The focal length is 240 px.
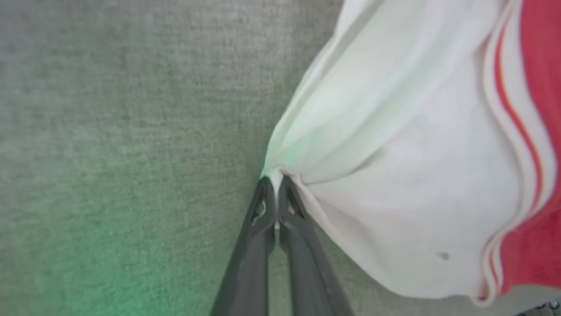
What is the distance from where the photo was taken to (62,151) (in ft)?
0.240

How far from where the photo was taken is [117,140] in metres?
0.079

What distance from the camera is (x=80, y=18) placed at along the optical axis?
6.7 centimetres

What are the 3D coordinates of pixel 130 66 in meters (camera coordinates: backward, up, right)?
(-0.076, 0.031, -0.050)

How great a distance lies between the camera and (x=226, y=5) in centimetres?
8.2

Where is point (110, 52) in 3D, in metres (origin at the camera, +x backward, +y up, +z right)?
(-0.073, 0.034, -0.055)

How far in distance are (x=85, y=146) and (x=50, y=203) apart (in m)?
0.021

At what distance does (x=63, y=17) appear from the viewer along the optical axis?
6.5cm

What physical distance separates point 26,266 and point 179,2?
0.336 feet

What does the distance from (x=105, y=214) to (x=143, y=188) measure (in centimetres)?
1.5

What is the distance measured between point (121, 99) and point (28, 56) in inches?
1.07

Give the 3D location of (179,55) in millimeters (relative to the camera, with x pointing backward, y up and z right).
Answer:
(-80, 36, -36)

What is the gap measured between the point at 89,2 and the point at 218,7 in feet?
0.132

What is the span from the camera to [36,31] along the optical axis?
6.3 cm

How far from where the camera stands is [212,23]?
0.267ft

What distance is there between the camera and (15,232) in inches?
2.76

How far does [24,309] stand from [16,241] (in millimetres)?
26

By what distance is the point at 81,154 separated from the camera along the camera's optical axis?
7.6 cm
